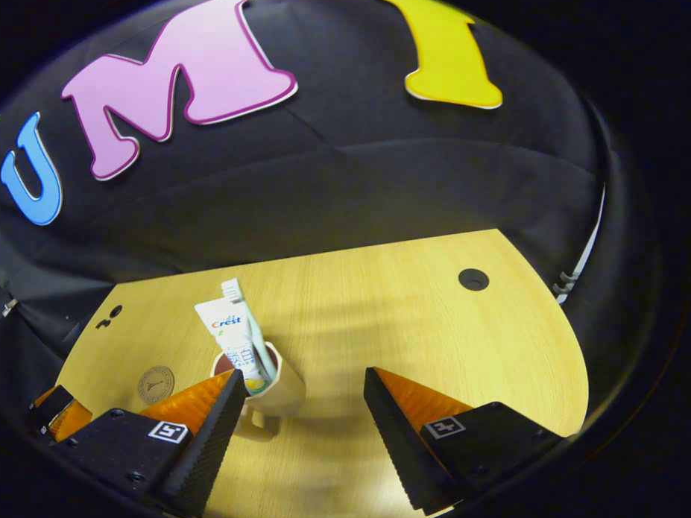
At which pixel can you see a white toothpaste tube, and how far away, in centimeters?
[230, 337], 18.8 centimeters

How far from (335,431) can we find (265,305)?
0.260 m

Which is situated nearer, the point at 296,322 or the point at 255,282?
the point at 296,322

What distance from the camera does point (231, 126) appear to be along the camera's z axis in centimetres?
24.8

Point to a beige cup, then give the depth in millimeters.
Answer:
[280, 386], 188 millimeters

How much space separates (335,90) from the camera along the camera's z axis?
23.8 cm

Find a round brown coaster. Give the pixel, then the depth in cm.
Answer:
(156, 382), 25.1 cm

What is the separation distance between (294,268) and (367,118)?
0.326 metres

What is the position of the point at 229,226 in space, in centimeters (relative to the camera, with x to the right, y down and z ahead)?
(-20.5, -6.7, 38.7)

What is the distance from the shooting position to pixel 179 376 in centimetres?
26.7

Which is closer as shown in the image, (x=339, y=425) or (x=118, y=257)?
(x=339, y=425)

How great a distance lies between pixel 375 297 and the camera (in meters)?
0.361

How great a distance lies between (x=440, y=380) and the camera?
23.4 cm

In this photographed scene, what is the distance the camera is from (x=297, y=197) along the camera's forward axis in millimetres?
361

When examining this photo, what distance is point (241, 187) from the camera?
327mm

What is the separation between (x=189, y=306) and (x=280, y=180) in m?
0.339

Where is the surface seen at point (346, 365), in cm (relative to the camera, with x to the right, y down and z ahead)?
(0.6, 15.1, 27.4)

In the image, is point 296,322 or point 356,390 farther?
point 296,322

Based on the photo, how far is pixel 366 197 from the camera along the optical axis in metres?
0.377

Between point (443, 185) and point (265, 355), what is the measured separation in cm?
38.3
